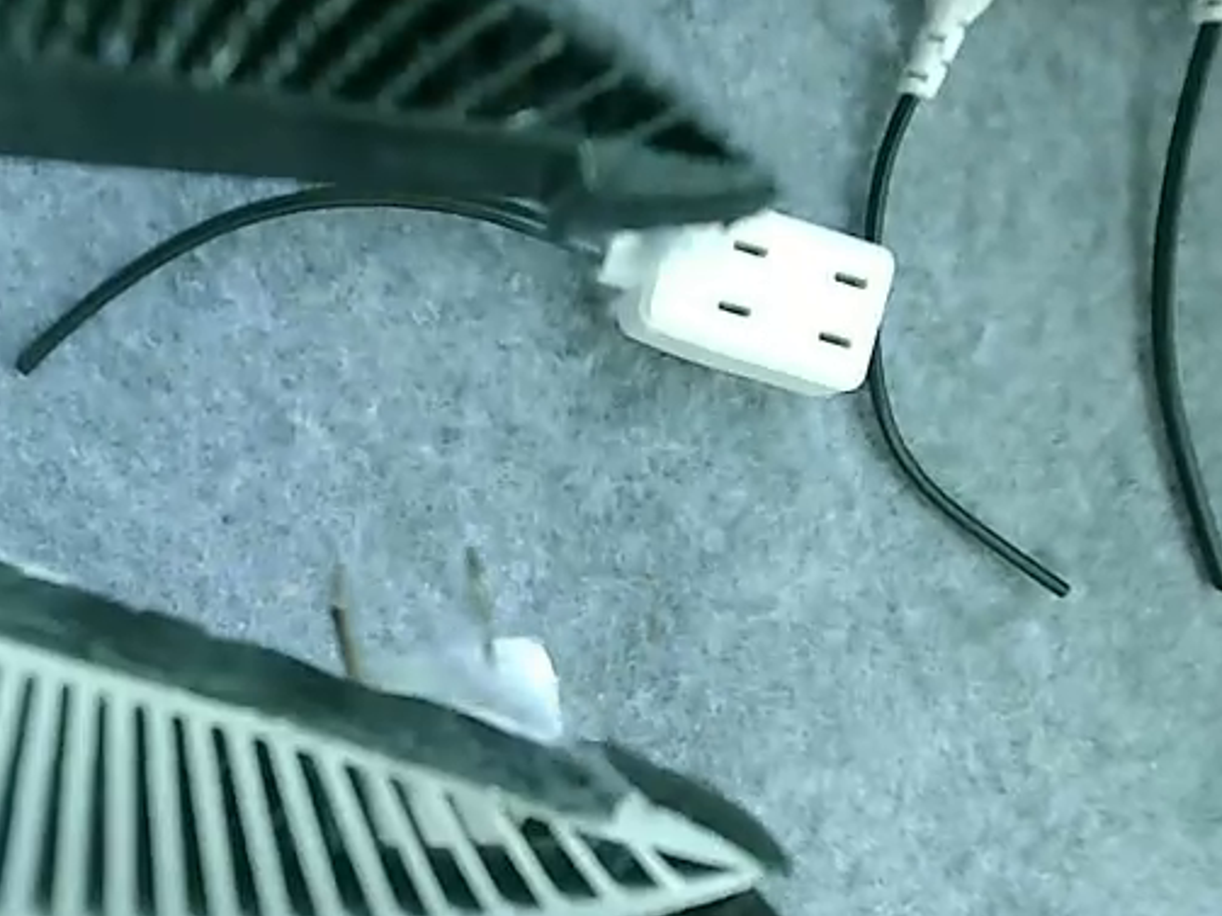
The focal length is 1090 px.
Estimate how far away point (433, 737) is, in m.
0.080
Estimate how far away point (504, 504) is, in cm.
23.9
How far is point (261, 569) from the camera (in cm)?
23.6
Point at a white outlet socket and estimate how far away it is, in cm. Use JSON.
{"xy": [754, 300], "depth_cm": 21.6}
